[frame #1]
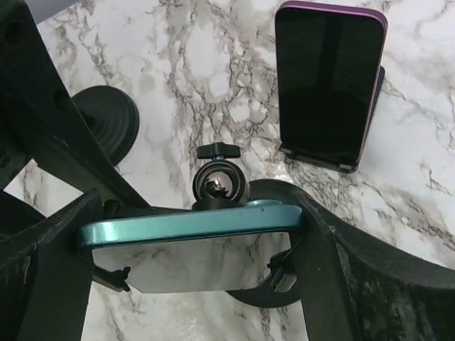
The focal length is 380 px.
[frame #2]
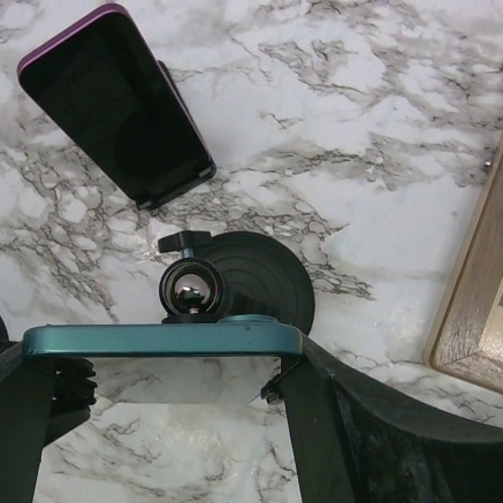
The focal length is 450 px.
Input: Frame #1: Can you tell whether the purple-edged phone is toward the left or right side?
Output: Right.
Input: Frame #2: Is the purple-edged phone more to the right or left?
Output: Left.
